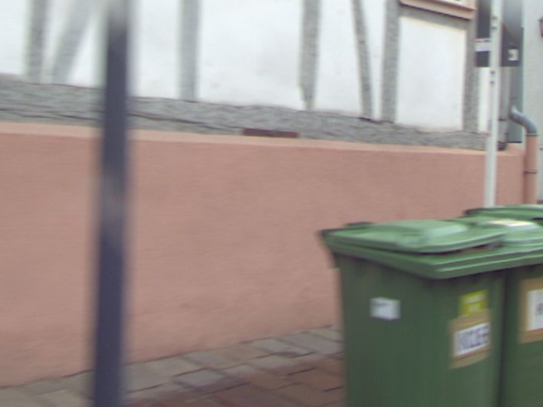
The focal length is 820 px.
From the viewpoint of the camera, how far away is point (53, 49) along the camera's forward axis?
186 inches

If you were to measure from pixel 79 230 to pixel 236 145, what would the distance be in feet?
4.27

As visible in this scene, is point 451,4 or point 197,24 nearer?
point 197,24

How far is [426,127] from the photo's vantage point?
23.9ft

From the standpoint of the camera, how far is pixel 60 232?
4.71 m

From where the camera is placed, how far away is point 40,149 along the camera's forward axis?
15.0ft

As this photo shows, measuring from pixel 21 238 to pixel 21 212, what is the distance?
0.45 ft

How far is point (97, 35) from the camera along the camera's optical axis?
16.2 ft

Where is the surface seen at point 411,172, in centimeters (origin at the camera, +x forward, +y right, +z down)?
(688, 114, -26)

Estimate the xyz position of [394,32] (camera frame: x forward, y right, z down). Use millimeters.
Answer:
(6843, 1007, -1365)

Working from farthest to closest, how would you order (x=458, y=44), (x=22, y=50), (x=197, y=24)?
(x=458, y=44) > (x=197, y=24) > (x=22, y=50)

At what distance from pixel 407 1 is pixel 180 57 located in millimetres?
2430

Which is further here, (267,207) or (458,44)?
(458,44)

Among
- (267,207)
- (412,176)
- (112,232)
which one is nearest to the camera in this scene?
(112,232)

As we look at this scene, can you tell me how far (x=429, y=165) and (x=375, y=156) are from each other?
2.27 feet

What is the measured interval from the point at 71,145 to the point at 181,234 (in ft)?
3.29

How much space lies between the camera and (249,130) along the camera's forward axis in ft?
19.1

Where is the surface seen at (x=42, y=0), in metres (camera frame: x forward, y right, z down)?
(4.62, -1.34, -1.13)

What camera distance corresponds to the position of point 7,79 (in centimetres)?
456

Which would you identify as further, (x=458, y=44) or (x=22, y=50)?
(x=458, y=44)

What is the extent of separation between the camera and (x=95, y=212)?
15.9 ft

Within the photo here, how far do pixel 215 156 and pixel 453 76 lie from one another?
2.90 meters

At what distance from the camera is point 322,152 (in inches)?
241
